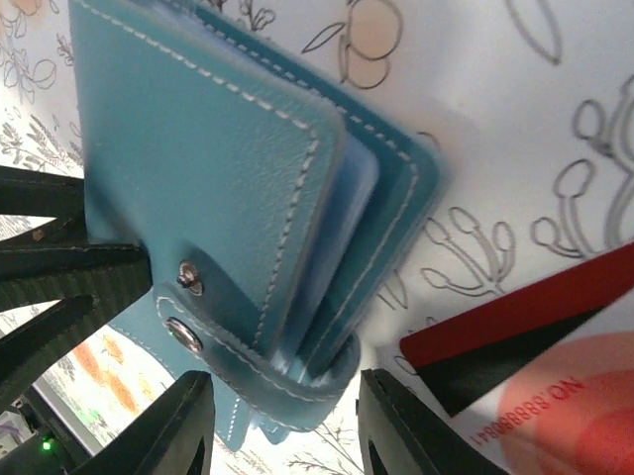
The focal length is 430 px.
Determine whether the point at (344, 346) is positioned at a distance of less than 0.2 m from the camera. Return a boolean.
True

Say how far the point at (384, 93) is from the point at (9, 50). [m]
0.149

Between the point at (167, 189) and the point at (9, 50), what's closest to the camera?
point at (167, 189)

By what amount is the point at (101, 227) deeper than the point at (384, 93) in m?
0.042

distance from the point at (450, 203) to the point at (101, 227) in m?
0.090

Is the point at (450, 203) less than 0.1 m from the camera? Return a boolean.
True

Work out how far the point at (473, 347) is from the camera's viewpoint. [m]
0.077

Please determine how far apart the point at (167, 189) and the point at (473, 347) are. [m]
0.064

